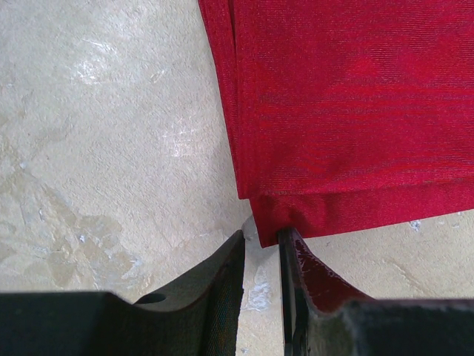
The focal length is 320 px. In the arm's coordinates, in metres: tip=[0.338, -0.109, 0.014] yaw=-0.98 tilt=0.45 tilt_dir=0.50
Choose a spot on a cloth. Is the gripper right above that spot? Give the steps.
Cloth: at (408, 105)
Where the gripper would land: (266, 233)
Error right in the picture ~ 0.059 m
Error up in the picture ~ 0.059 m
Picture right, in the arm's axes = (cos(yaw), sin(yaw)) = (cos(-0.98), sin(-0.98)) = (0.557, -0.830)
Picture up, in the arm's axes = (-sin(yaw), cos(yaw)) = (0.830, 0.557)
Move = error right * picture right + error up * picture up = 0.059 * (0.557, -0.830) + 0.059 * (0.830, 0.557) = (0.082, -0.016) m
Target = tip + move = (0.338, -0.109) + (0.082, -0.016) = (0.420, -0.125) m
Distance to move = sqrt(0.082**2 + (-0.016)**2) = 0.084 m
Lined up (within 0.02 m)? 0.084 >= 0.02, so no
